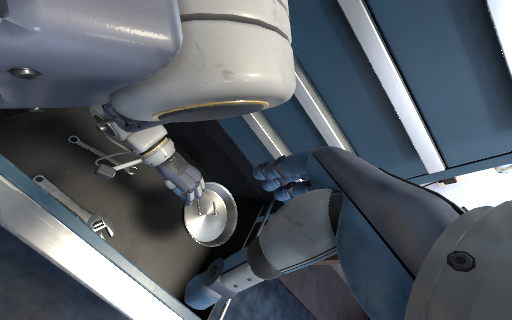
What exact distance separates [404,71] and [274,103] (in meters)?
0.33

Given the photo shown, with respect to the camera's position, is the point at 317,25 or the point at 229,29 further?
the point at 317,25

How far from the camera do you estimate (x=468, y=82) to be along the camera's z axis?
0.32m

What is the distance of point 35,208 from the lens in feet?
0.86

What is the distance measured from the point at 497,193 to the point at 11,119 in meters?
1.54

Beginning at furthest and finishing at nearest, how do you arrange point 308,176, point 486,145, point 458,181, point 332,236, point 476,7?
1. point 458,181
2. point 486,145
3. point 476,7
4. point 308,176
5. point 332,236

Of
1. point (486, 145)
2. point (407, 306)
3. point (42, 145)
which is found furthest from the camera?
point (42, 145)

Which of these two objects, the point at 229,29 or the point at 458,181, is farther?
the point at 458,181

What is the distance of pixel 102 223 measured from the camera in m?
0.50

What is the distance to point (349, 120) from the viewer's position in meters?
0.41

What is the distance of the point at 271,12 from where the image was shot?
0.09 metres

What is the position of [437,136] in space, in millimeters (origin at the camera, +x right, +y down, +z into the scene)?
(324, -42, 372)

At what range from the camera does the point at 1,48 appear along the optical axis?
46 mm

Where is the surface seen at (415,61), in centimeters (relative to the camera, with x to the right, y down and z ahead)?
(24.9, -15.4, 32.6)

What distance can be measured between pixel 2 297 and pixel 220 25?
0.77m

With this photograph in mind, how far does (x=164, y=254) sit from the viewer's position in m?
0.59

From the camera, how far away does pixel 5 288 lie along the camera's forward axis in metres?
0.48

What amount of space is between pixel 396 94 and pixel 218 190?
1.410 ft

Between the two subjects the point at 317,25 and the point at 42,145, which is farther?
the point at 42,145

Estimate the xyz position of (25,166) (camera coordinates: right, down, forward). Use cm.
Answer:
(-50.3, 1.4, 45.4)

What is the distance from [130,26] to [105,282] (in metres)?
0.35

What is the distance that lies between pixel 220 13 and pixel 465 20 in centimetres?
38.7

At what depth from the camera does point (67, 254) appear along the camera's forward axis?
0.879 feet
